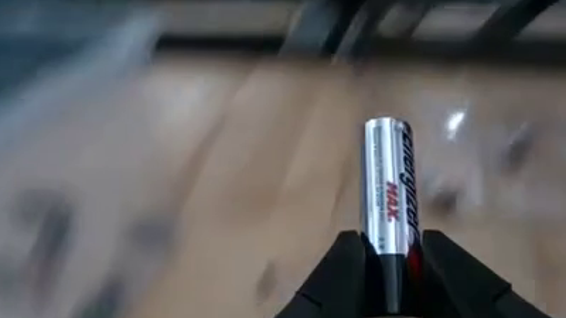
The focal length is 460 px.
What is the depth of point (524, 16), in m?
0.471
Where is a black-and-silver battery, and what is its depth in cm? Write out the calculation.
Position in the image: (392, 236)
Opposite edges: (363, 223), (418, 220)
Apparent size = sqrt((418 - 363)^2 + (223 - 220)^2) = 55 px
Real size ≈ 1.3 cm
Distance from the camera = focal length * real size / apparent size = 460 * 1.3 / 55 = 10.9 cm
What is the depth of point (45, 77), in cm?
54.3
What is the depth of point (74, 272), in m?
0.300
